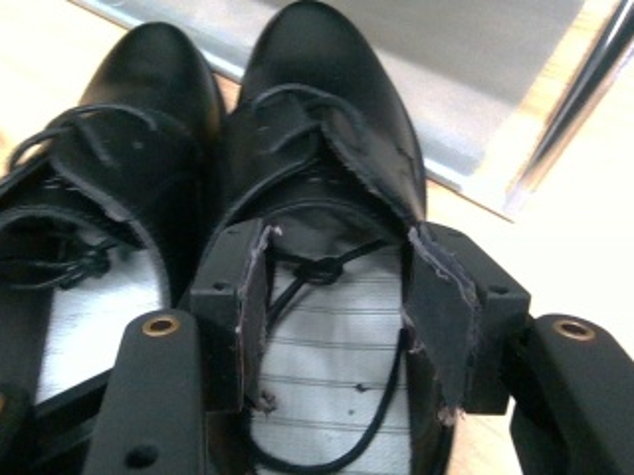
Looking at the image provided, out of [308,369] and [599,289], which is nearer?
[308,369]

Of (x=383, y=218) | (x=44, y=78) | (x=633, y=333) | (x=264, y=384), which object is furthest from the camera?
(x=44, y=78)

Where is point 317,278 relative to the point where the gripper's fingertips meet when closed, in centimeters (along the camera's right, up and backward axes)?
(-0.3, -1.2, -8.3)

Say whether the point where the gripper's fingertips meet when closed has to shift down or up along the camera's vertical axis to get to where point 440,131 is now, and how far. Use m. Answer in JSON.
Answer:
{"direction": "up", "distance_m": 0.074}

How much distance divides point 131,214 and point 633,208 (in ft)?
0.864

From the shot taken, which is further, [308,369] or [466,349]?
[308,369]

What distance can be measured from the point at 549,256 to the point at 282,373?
0.155 m

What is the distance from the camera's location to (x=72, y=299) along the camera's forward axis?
8.13 inches

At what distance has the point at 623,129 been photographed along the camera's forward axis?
0.279 metres

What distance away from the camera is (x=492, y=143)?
0.272 m

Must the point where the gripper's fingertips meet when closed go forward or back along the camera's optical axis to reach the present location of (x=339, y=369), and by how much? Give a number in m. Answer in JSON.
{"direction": "forward", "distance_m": 0.074}

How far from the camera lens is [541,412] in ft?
0.218

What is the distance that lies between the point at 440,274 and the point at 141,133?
137mm

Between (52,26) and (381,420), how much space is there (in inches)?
14.55

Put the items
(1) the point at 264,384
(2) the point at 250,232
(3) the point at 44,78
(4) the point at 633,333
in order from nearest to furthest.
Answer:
(2) the point at 250,232 → (1) the point at 264,384 → (4) the point at 633,333 → (3) the point at 44,78

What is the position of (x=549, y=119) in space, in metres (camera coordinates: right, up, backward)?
(0.149, 0.076, -0.282)

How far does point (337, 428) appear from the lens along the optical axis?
0.574 feet

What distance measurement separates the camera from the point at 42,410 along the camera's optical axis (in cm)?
6.0

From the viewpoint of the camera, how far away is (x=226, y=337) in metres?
0.076

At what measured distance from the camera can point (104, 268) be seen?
204 mm

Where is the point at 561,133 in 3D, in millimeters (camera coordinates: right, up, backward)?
(103, 44, -186)

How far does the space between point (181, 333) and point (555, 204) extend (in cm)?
24.4

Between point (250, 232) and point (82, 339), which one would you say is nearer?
point (250, 232)

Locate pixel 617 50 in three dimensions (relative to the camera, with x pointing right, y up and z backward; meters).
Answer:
(0.103, 0.064, -0.152)

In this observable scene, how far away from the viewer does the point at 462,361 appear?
80 mm

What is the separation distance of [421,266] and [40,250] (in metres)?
0.167

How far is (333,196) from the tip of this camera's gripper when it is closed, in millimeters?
26
